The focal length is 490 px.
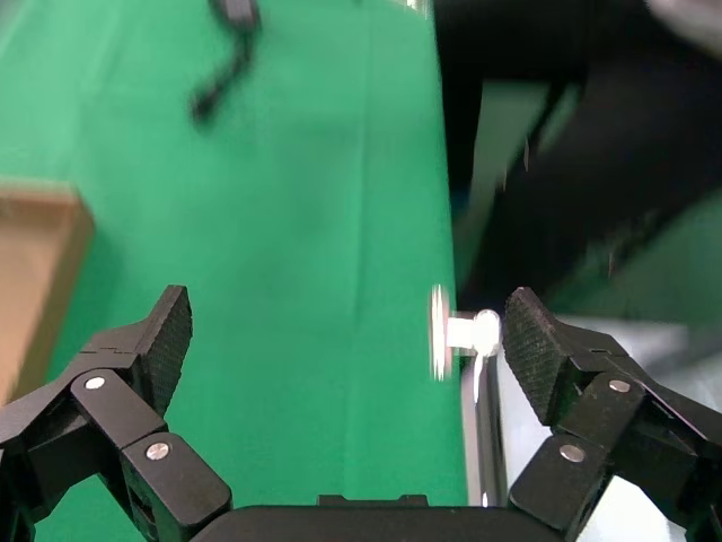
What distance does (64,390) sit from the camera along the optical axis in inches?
3.99

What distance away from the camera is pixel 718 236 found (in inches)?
59.71

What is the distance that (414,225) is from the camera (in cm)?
53.3

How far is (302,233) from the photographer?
1.674ft

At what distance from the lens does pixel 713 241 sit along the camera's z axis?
4.950 feet

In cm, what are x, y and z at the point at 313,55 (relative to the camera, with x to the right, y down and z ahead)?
(-6.3, -27.8, 63.4)

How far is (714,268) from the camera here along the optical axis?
4.806 feet

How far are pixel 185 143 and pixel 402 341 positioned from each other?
326mm

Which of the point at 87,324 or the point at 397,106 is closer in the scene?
the point at 87,324

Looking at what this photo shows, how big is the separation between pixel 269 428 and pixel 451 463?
0.160 metres

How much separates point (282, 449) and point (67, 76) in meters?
0.507

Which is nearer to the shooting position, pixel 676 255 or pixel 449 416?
pixel 449 416

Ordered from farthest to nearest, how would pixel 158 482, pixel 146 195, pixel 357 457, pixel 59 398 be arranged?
1. pixel 146 195
2. pixel 357 457
3. pixel 59 398
4. pixel 158 482

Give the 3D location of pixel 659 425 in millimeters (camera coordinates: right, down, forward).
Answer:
(63, 33, 108)

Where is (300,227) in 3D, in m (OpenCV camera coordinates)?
(-0.064, -0.045, 0.513)

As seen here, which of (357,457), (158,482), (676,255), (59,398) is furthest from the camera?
(676,255)

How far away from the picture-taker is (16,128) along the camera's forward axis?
52.0 cm

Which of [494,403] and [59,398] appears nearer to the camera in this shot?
[59,398]

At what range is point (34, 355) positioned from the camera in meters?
0.380

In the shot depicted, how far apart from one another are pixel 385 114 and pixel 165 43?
299 mm

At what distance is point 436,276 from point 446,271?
1.3 centimetres

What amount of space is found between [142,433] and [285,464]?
1.129ft

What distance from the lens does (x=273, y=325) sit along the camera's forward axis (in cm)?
45.9
